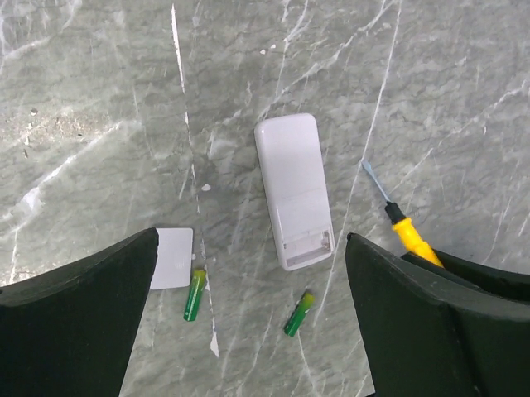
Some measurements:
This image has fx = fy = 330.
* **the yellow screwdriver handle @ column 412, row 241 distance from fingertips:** 20.2 centimeters
